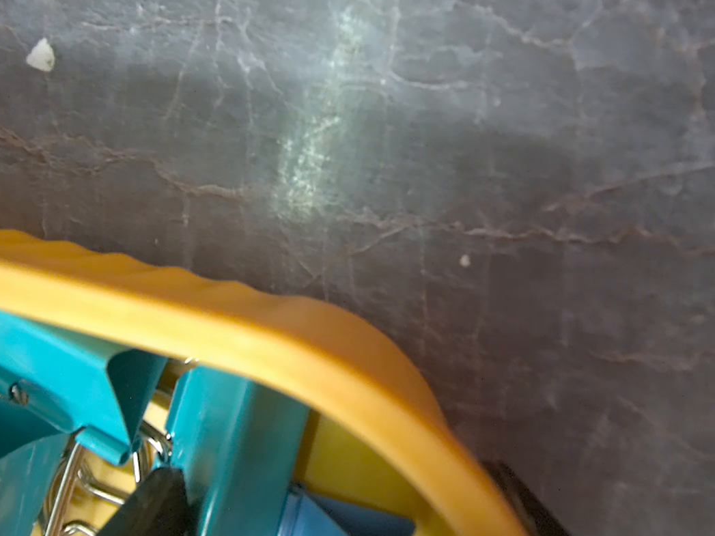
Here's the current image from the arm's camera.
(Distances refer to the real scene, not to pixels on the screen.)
spatial distance the point at [509, 3] to the point at [528, 381]: 85 millimetres
the point at [609, 279] camera depth: 114 millimetres
the point at [591, 439] observed depth: 119 millimetres
the point at [591, 439] → the point at [225, 33] length: 133 millimetres
depth of the point at [87, 143]: 123 millimetres
the point at [48, 23] to the point at [87, 143] straight line: 34 millimetres
